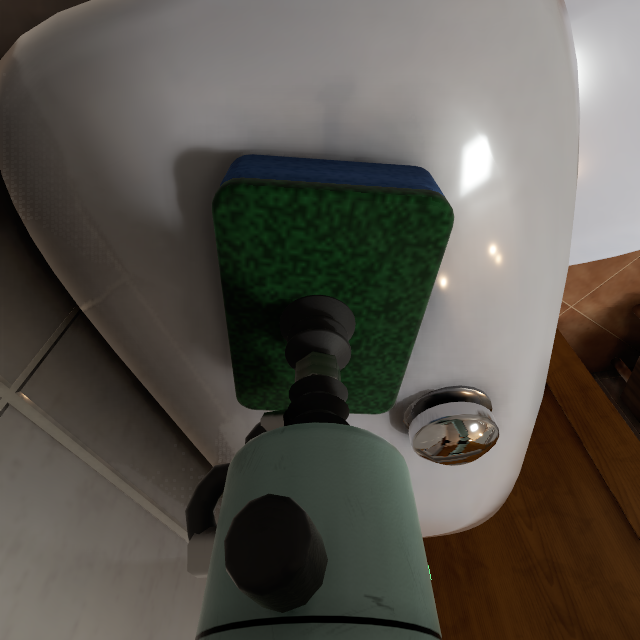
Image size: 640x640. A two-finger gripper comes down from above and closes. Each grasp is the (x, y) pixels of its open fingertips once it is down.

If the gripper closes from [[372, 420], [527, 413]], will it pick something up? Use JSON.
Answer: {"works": true}

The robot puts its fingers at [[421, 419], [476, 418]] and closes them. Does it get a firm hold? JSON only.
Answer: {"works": false, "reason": "too_narrow"}

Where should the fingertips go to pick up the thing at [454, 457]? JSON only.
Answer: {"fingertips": [[385, 430], [513, 400]]}

